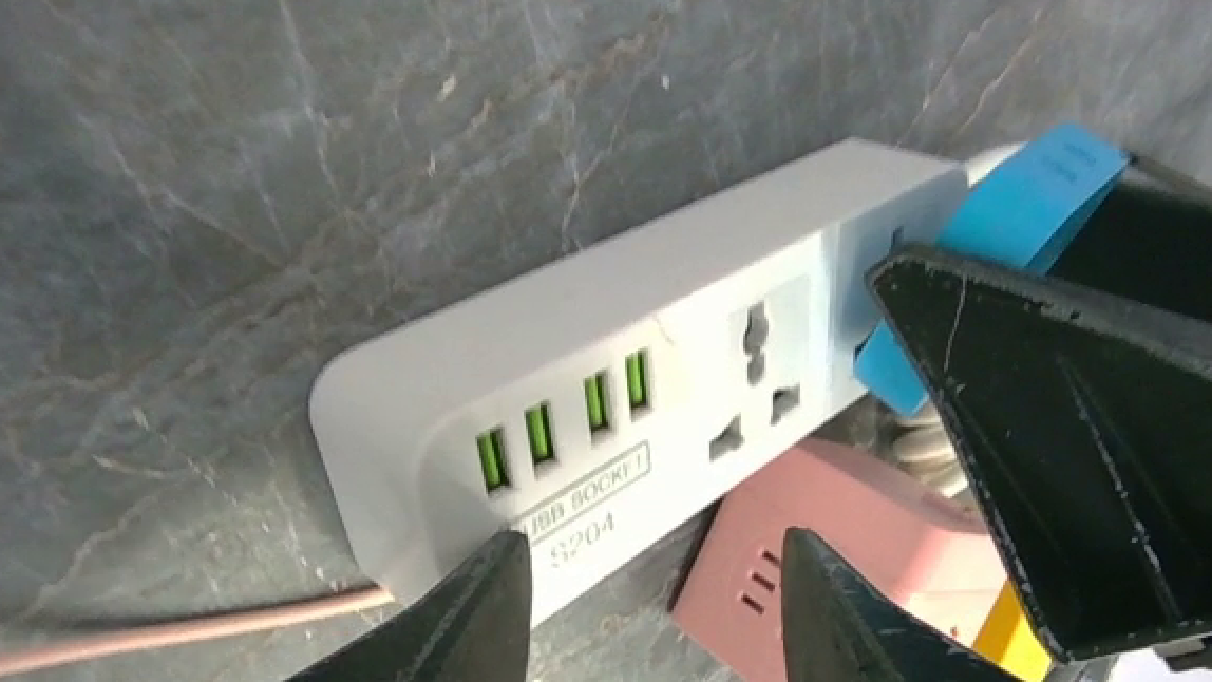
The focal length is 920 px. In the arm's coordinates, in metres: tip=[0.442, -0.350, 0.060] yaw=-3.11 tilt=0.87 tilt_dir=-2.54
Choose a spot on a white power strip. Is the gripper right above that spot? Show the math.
White power strip: at (558, 412)
Where the gripper would land: (585, 509)
Gap right in the picture: about -0.005 m
Gap up in the picture: about 0.020 m
Picture right, in the arm's axes = (cos(yaw), sin(yaw)) = (cos(-3.11), sin(-3.11)) = (-1.000, -0.032)
Picture up, in the arm's axes = (-sin(yaw), cos(yaw)) = (0.032, -1.000)
Move = gap right * picture right + gap up * picture up = -0.005 * (-1.000, -0.032) + 0.020 * (0.032, -1.000) = (0.006, -0.020) m
Goal = tip + move = (0.442, -0.350) + (0.006, -0.020) = (0.448, -0.370) m
Length of the move = sqrt(0.006^2 + (-0.020)^2) = 0.021 m
Lined up (within 0.02 m)? 0.021 >= 0.02, so no
